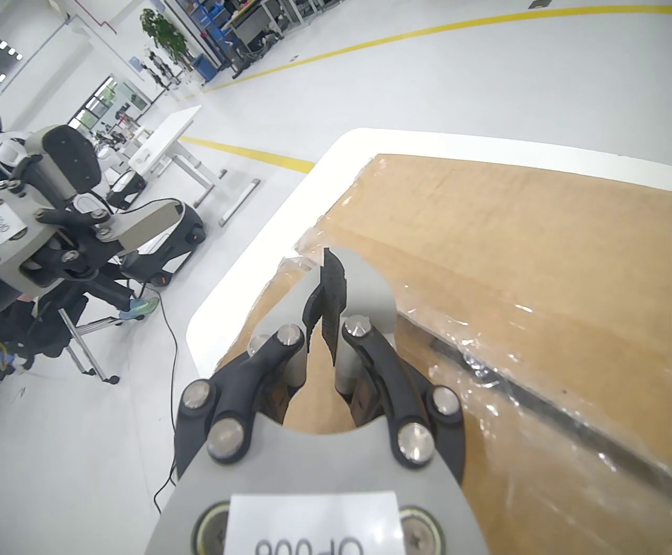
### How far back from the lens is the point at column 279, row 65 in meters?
It's about 3.24 meters away.

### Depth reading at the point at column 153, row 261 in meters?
Somewhere near 1.81 meters.

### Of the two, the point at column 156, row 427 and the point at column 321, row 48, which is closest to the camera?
It's the point at column 156, row 427.

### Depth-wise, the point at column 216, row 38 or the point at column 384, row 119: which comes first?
The nearer one is the point at column 384, row 119.

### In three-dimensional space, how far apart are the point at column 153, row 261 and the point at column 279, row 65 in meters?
It comes to 3.09 meters.

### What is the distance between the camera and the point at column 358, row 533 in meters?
Close to 0.04 meters.

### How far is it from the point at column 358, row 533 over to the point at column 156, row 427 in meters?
It comes to 1.75 meters.

